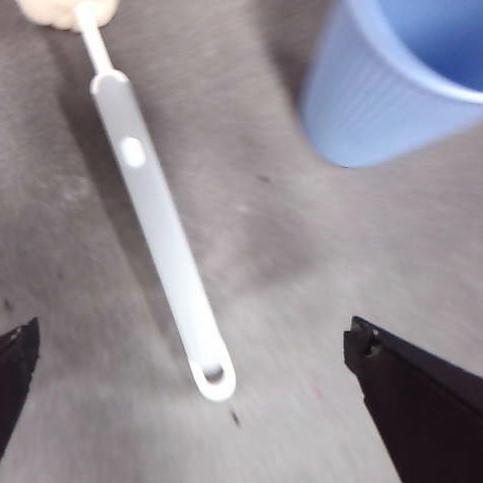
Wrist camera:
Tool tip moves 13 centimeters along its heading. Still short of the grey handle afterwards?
no
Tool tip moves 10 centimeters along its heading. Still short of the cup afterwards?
no
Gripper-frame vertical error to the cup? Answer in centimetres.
6.8 centimeters up
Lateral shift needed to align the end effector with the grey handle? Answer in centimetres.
1.8 centimeters left
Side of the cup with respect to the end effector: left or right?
right
